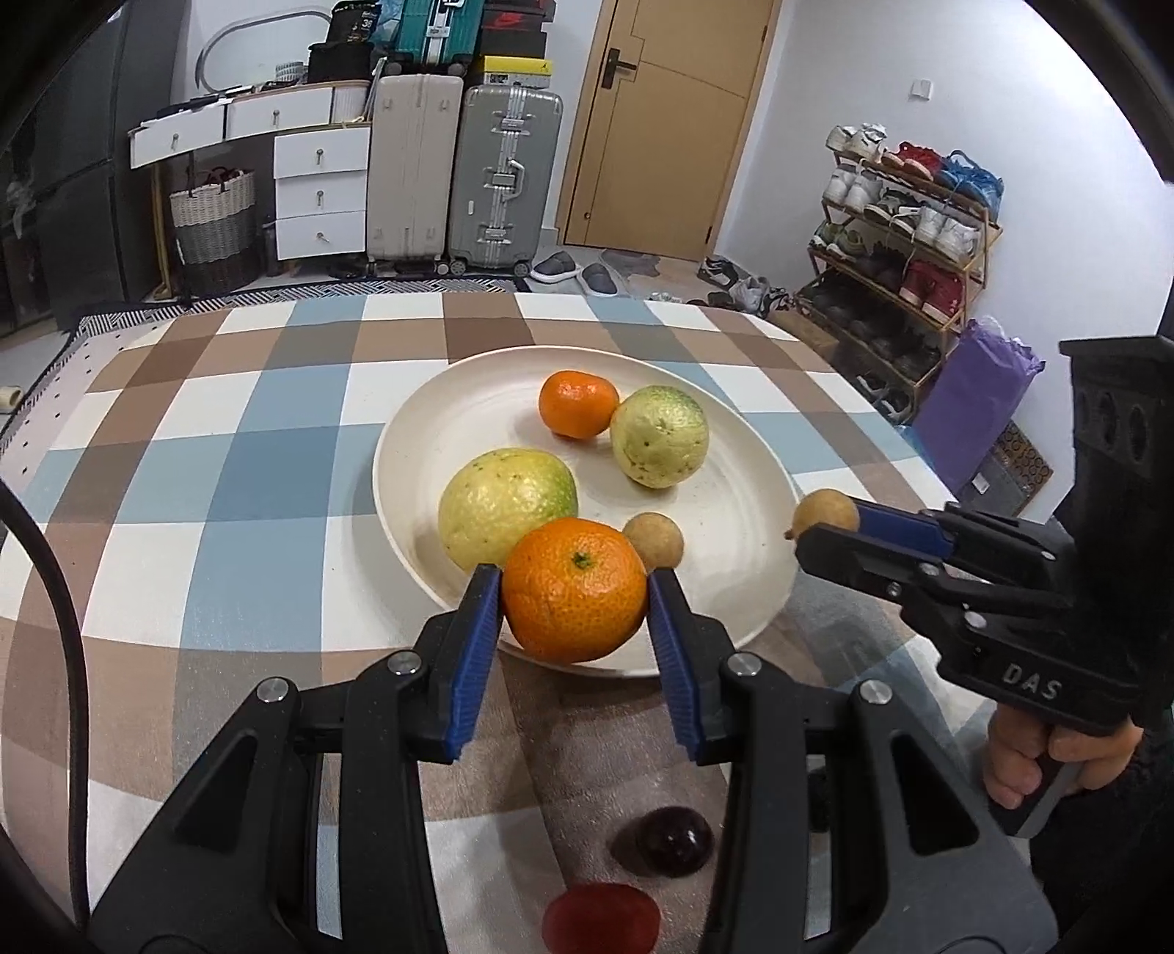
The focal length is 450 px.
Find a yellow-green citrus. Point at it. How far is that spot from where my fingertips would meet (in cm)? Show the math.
Where the fingertips would meet: pixel (573, 578), depth ≈ 13.1 cm
Yellow-green citrus: pixel (505, 507), depth ≈ 16.3 cm
Forward = object depth − fingertip depth = 16.3 − 13.1 = 3.2 cm
Right of the fingertips ≈ -2.5 cm
Down from the fingertips ≈ -1.8 cm
Straight-line distance = √(forward² + right² + down²) = √(3.2² + (-2.5)² + (-1.8)²) = 4.4 cm
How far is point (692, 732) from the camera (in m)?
0.066
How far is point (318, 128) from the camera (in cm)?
117.5
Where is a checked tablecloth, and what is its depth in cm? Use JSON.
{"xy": [219, 478], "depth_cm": 20.1}
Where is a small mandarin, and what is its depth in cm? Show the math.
Location: (577, 404)
Edge pixels: (563, 438), (589, 372)
Size in the image = √((589 − 563)² + (438 − 372)²) = 71 px
Real size ≈ 4.1 cm
Depth = focal length × real size ÷ size in the image = 450 × 4.1 ÷ 71 = 26.0 cm
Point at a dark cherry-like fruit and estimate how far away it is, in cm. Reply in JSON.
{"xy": [673, 841], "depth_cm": 10.6}
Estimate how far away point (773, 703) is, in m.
0.062
